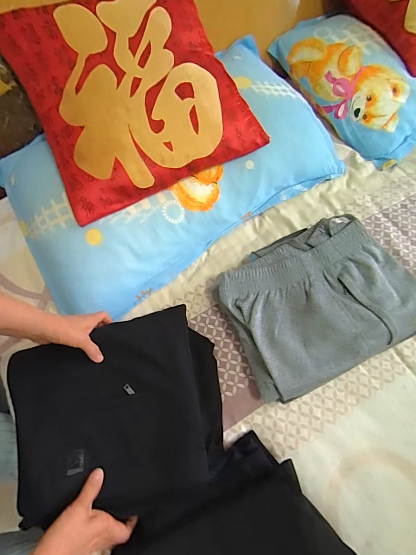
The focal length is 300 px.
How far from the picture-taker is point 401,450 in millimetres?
463

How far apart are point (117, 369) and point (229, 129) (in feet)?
1.607

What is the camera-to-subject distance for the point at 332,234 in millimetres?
545

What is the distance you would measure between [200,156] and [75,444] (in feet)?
1.752

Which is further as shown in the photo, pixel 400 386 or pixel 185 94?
pixel 185 94

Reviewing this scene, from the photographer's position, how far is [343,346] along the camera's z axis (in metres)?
0.470

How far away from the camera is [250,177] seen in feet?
2.139

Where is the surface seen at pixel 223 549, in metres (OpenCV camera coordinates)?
(0.020, 0.352, 0.397)

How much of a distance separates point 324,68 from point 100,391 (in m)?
0.882

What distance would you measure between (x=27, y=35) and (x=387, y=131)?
0.780m

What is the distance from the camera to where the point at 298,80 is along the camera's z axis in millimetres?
768

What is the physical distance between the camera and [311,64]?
0.762 m

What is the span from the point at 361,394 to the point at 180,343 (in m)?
0.314

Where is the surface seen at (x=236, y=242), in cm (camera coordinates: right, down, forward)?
(6.2, -7.5, 65.3)

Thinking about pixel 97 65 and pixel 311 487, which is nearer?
pixel 311 487

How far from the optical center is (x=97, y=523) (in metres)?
0.395

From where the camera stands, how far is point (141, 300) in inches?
23.43

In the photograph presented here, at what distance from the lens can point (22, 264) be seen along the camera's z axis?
627 mm

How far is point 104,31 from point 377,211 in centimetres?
64.1

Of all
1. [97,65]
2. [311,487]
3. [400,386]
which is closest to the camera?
[311,487]

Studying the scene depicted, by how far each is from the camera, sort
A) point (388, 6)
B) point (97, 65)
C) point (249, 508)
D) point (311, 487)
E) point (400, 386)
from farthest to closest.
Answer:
point (388, 6)
point (97, 65)
point (400, 386)
point (311, 487)
point (249, 508)

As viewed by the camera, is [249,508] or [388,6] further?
[388,6]

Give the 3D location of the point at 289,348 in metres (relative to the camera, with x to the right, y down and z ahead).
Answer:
(0.129, 0.111, 0.475)
